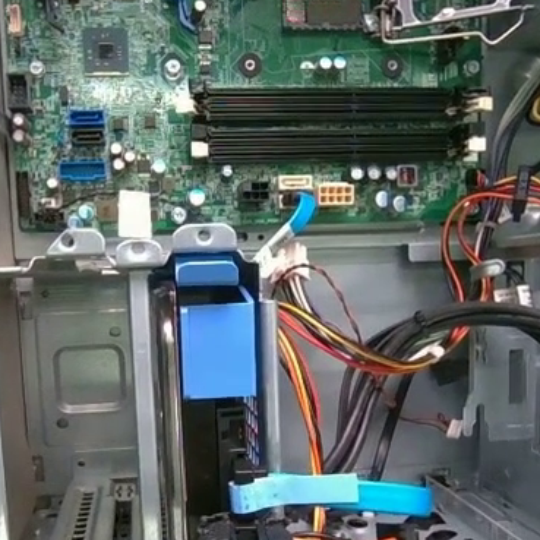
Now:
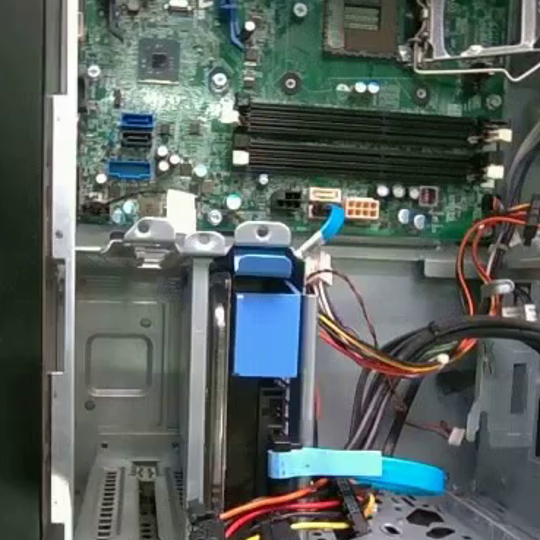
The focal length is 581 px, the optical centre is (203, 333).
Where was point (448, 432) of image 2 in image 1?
[446, 425]
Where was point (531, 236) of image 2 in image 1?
[521, 211]
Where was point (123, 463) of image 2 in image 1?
[101, 481]
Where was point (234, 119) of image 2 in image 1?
[190, 108]
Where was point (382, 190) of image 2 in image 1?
[357, 173]
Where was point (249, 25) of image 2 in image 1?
[199, 5]
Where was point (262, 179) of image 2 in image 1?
[226, 170]
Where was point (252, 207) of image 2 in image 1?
[218, 201]
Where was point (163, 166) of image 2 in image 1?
[118, 164]
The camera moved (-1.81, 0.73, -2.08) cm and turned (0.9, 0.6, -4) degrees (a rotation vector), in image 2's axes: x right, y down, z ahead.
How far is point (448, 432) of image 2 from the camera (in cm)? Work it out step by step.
Same point in image 1: (446, 425)
Lens distortion: small
Corrected for the turn = (446, 425) rotated by (-0.9, -0.6, 4) degrees = (432, 450)
Parallax in y = 450 − 432 = 18 px
Pixels from centre = 450 − 333 = 117 px
Depth = (focal length × move down − pixels from centre × move ahead) / parallax = (581 × 0.73 − 117 × (-2.08)) / 18 = (424.13 − (-243.36)) / 18 = 667.49 / 18 = 37.1 cm
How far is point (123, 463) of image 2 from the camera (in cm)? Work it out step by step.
Same point in image 1: (101, 481)
Lens distortion: small
Corrected for the turn = (101, 481) rotated by (-0.9, -0.6, 4) degrees = (84, 483)
Parallax in x = 84 − 123 = -39 px
Pixels from centre = 84 − 203 = -119 px
Depth = (focal length × move right − pixels from centre × move ahead) / parallax = (581 × (-1.81) − (-119) × (-2.08)) / (-39) = (-1051.61 − 247.52) / (-39) = -1299.13 / (-39) = 33.3 cm
